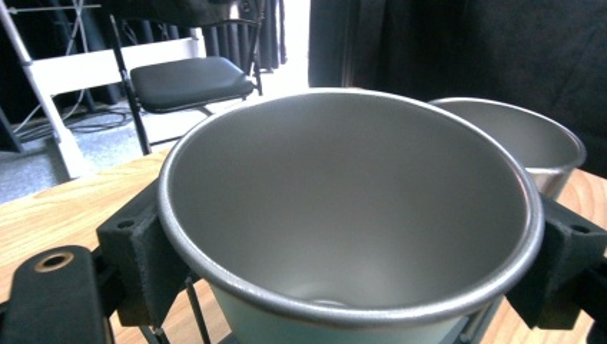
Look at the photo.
- What's the depth of the surface at (281, 72) in this frame? A rough figure will do. Write numbers in words.
- Two hundred thirty-two centimetres.
- What's the camera's distance to the surface at (43, 128)? A rough figure will do. Write numbers in words.
- One hundred fifty-five centimetres.
- The surface at (318, 70) to the surface at (370, 25), how far? A rough figure will do. Write numbers in words.
- Thirty-one centimetres.
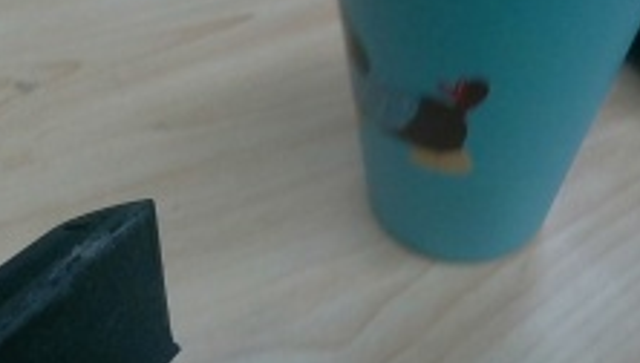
- What's the depth of the surface at (157, 301) in this frame? A rough figure will do. Write numbers in words.
- Nine centimetres.
- What's the camera's distance to the surface at (376, 289)? A rough figure will do. Write numbers in words.
- Eighteen centimetres.
- The surface at (191, 47) to the surface at (240, 214), how far? A rough figure will do. Write numbers in words.
- Nine centimetres.
